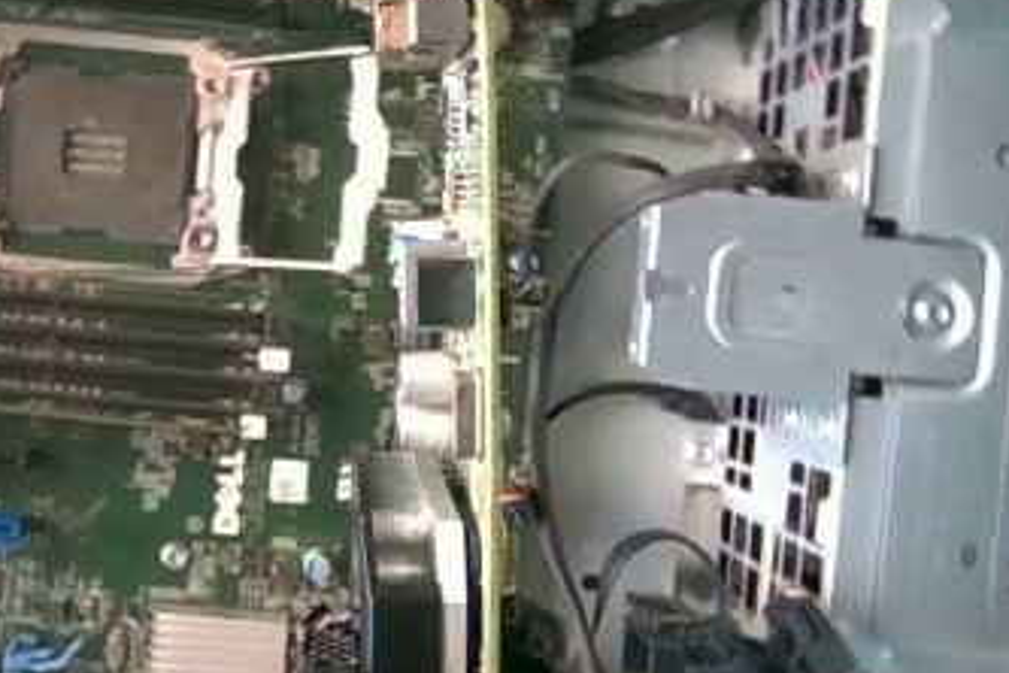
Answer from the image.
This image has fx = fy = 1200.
Should a planner that only sees the right half of the picture be able to grasp the silver bracket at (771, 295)? Format: JSON
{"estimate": "yes"}

With pixel columns counted from the left edge, is the centre column minus the motherboard at (43, 247)'s column positive or negative? Format: JSON
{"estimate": "positive"}

